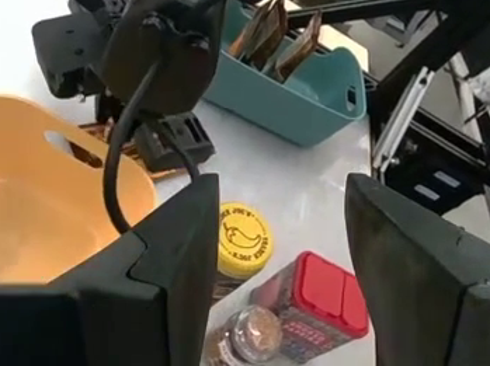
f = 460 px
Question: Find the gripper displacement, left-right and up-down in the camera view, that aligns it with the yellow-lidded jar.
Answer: I'd say 0.011 m to the left and 0.118 m down.

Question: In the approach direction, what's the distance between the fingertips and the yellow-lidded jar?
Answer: That'd be 0.161 m.

